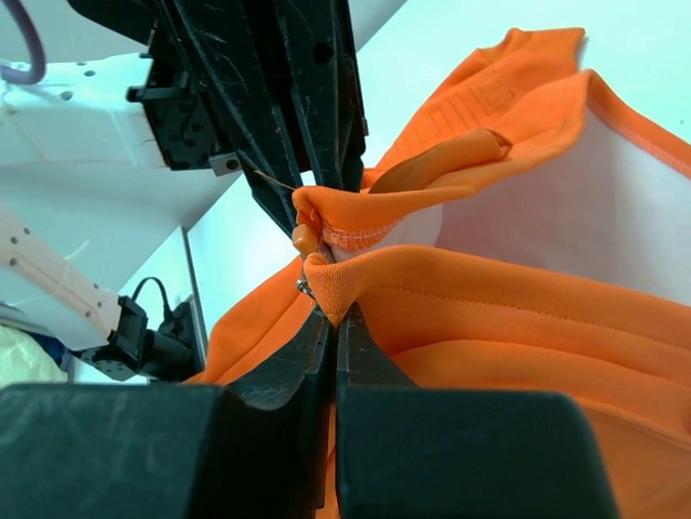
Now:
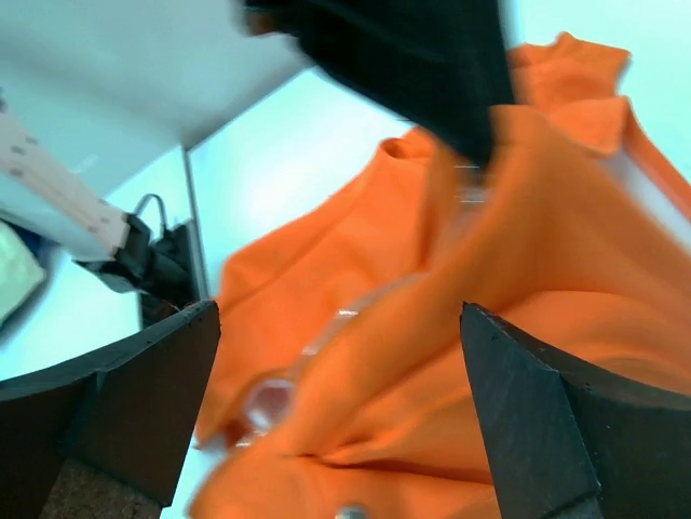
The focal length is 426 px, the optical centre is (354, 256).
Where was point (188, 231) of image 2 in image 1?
[191, 308]
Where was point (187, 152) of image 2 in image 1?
[186, 233]
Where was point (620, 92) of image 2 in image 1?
[582, 69]
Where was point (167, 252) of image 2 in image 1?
[170, 332]
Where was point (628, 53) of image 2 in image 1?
[582, 30]
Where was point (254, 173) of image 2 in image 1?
[244, 238]
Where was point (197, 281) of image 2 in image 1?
[202, 357]
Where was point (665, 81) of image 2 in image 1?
[627, 45]
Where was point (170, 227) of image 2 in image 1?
[172, 307]
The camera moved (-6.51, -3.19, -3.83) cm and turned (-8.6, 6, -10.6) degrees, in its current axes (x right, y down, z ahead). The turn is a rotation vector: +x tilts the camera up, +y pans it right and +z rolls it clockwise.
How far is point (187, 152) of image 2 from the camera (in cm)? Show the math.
In image 1: (186, 233)
Lens distortion: small
Without the rotation = (186, 233) rotated by (8.6, -6, 10.6) degrees = (141, 128)
Disparity in x = 141 - 187 = -46 px
Pixels from centre = 141 - 354 = -213 px
Depth = (focal length * move right - pixels from centre * move ahead) / disparity = (426 * (-6.51) - (-213) * (-3.83)) / (-46) = (-2773.26 - 815.79) / (-46) = -3589.05 / (-46) = 78.0 cm
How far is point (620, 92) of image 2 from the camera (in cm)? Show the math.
In image 1: (582, 69)
Lens distortion: small
Without the rotation = (582, 69) rotated by (8.6, -6, 10.6) degrees = (578, 44)
Disparity in y = 44 - 92 = -48 px
Pixels from centre = 44 - 256 = -212 px
Depth = (focal length * move down - pixels from centre * move ahead) / disparity = (426 * (-3.19) - (-212) * (-3.83)) / (-48) = (-1358.94 - 811.96) / (-48) = -2170.9 / (-48) = 45.2 cm
